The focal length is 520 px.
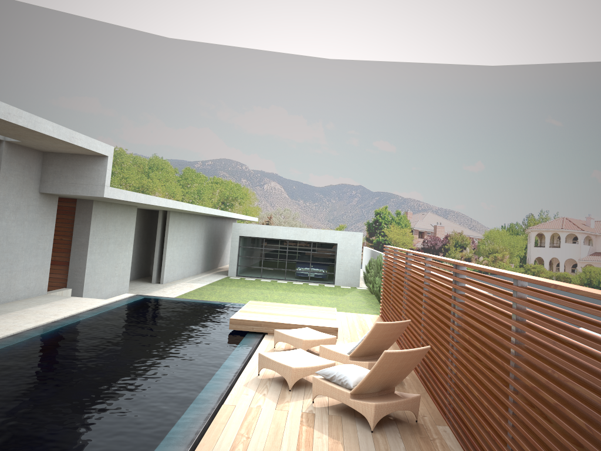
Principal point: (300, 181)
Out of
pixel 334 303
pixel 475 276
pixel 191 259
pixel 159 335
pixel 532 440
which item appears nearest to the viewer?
pixel 532 440

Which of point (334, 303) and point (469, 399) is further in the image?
point (334, 303)

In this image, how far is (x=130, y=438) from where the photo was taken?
4622 mm

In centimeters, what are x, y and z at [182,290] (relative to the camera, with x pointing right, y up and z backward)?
(-445, -408, -1951)

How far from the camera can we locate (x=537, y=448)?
3.29 m

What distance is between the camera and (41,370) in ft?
21.0

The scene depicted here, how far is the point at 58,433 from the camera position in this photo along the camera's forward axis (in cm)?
462

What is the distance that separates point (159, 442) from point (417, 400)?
8.78ft

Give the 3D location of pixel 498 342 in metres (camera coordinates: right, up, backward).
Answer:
(1.66, -1.35, -4.35)

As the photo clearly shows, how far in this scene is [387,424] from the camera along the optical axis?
5434 millimetres

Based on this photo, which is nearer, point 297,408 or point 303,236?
point 297,408

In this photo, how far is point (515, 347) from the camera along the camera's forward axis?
12.4 feet

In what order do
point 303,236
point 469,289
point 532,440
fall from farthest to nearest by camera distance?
point 303,236 > point 469,289 > point 532,440

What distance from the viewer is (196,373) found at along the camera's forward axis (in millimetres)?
6756

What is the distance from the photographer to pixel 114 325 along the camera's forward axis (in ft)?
30.8

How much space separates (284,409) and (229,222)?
28741 mm

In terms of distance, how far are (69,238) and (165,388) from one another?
9.78 m

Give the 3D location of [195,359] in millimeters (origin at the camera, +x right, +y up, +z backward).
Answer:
(-1511, -2553, -7480)

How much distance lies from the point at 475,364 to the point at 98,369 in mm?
4643

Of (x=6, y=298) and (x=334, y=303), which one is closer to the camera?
(x=6, y=298)

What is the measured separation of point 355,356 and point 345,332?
318cm

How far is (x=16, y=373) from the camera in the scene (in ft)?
20.3

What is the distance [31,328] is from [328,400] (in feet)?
17.7
